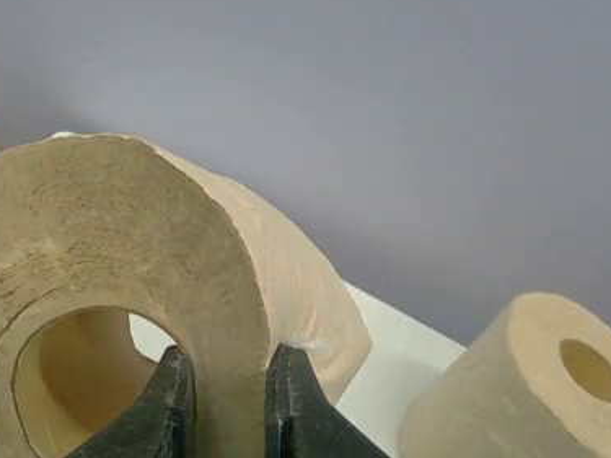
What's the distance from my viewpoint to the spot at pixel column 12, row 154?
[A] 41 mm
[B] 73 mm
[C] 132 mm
C
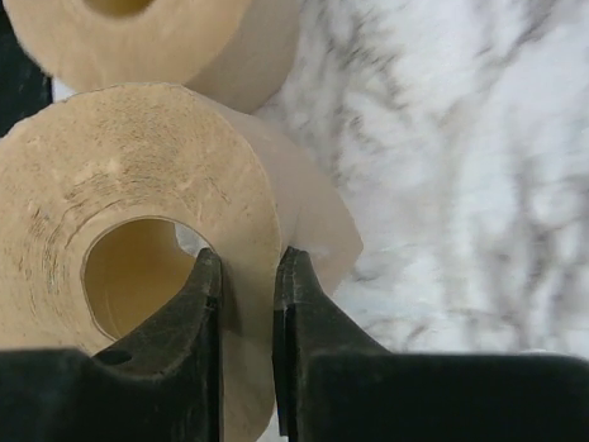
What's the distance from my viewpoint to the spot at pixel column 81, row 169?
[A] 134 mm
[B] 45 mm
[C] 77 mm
A
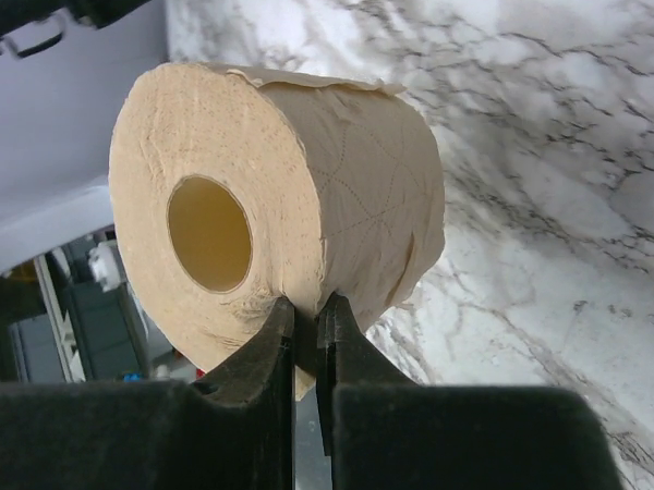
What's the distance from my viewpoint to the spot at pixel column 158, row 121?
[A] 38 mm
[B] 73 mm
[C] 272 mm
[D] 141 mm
D
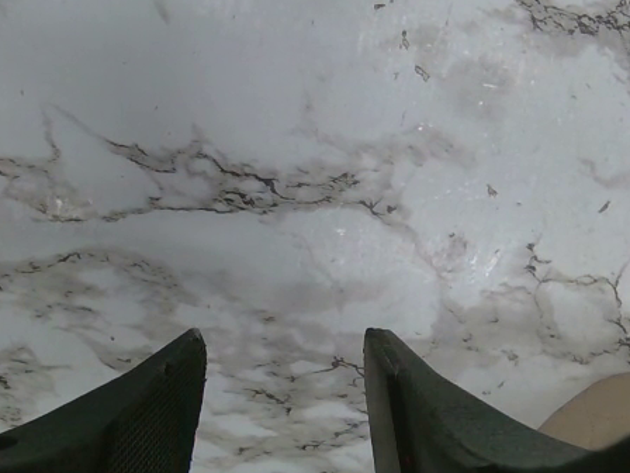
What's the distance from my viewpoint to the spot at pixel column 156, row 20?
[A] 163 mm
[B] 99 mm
A
